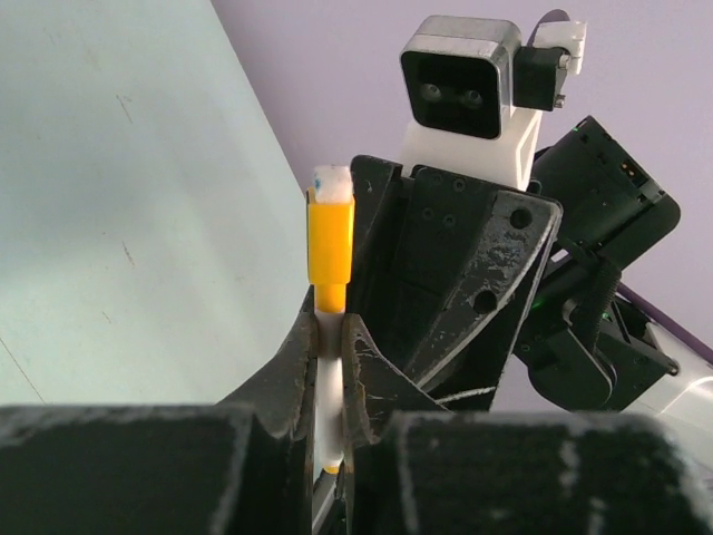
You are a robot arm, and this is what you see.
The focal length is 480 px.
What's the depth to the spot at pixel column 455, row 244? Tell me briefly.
Looks like 0.199 meters.
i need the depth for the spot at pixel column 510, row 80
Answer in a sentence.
I'd estimate 0.182 meters.
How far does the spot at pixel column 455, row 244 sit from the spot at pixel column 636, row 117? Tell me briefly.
Close to 0.475 meters.
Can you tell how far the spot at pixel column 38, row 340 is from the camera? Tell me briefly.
Estimated at 0.280 meters.
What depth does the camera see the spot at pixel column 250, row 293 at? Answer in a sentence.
It's about 0.476 meters away.
